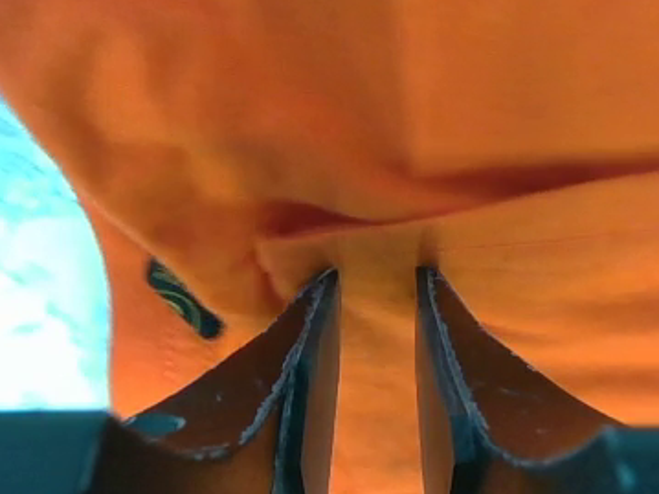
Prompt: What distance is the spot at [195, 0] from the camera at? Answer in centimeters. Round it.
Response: 11 cm.

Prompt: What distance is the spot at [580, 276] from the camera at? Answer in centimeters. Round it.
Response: 14 cm.

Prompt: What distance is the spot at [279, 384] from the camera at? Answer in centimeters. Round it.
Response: 9 cm.

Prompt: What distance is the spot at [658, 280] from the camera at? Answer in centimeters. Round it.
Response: 14 cm.

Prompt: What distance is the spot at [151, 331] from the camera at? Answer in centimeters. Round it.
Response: 16 cm.

